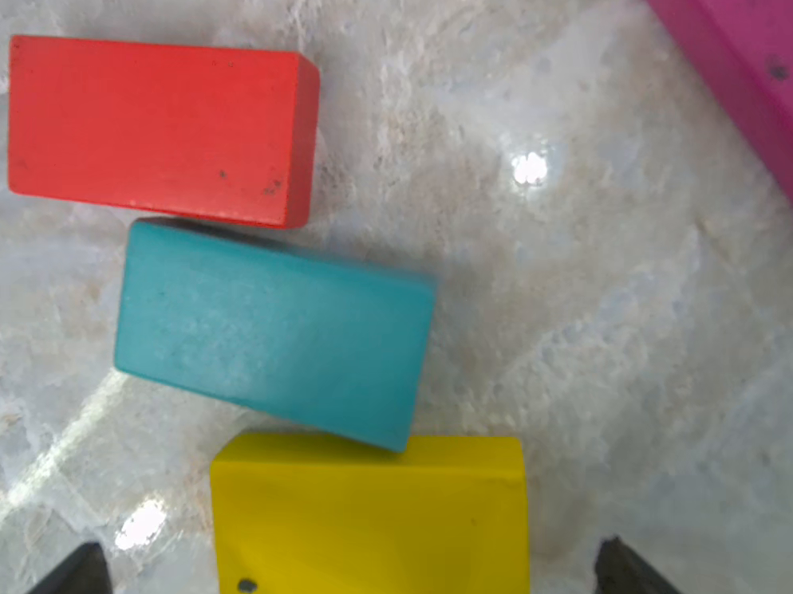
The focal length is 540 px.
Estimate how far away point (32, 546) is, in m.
0.14
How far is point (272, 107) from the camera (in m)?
0.10
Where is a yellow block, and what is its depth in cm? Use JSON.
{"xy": [371, 536], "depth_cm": 10.1}
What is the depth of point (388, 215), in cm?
11.0
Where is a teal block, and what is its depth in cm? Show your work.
Pixel: (275, 333)
Endpoints: (120, 304), (421, 366)
Size in the image = √((421 - 120)² + (366 - 304)²) = 307 px
Actual size ≈ 6.0 cm
Depth = focal length · actual size / size in the image = 540 · 6.0 / 307 = 10.6 cm
